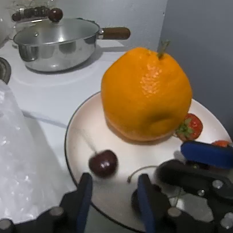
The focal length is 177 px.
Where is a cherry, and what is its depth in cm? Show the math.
Location: (103, 164)
Opposite edges: (98, 152), (110, 177)
Size in the image = sqrt((110 - 98)^2 + (177 - 152)^2) = 28 px
Actual size: about 2.4 cm
Depth = focal length * actual size / size in the image = 177 * 2.4 / 28 = 15.2 cm
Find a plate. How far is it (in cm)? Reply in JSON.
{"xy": [83, 122], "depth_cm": 18.5}
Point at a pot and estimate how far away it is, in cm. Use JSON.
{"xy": [57, 49], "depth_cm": 24.5}
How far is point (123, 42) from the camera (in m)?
0.655
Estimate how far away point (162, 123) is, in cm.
15.1
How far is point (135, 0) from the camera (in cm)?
52.5
